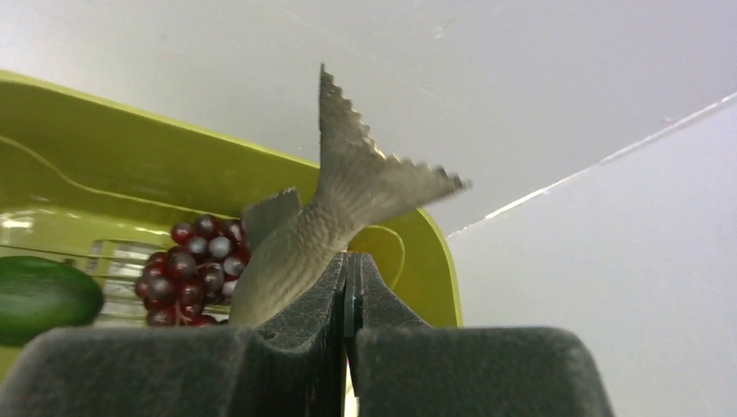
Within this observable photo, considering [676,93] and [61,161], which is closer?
[61,161]

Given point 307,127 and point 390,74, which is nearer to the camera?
point 390,74

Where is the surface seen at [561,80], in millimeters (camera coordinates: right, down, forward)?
(148, -98, 292)

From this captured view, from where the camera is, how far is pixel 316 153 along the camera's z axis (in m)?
0.386

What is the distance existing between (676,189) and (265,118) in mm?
351

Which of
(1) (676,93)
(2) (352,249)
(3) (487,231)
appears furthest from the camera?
(3) (487,231)

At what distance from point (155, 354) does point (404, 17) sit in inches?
10.49

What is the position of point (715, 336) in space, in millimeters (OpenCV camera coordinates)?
(239, 88, 260)

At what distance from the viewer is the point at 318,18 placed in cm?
26.0

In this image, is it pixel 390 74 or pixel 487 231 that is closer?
pixel 390 74

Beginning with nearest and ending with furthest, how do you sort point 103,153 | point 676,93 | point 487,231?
point 103,153 → point 676,93 → point 487,231

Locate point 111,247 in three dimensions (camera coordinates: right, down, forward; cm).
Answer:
(-22.2, 3.3, 33.0)

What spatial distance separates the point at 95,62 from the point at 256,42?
0.136 meters

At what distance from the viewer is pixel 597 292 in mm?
335

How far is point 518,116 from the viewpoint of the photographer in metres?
0.330

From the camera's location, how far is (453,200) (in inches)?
17.69

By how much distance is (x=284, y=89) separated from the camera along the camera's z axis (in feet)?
1.040

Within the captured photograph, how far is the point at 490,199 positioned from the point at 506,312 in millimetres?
128

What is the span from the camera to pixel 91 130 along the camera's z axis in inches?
9.77

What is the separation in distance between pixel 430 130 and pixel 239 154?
0.553 feet

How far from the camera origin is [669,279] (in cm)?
29.2

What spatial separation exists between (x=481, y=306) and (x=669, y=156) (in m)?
0.231

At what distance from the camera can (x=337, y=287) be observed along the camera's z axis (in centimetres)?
10.3
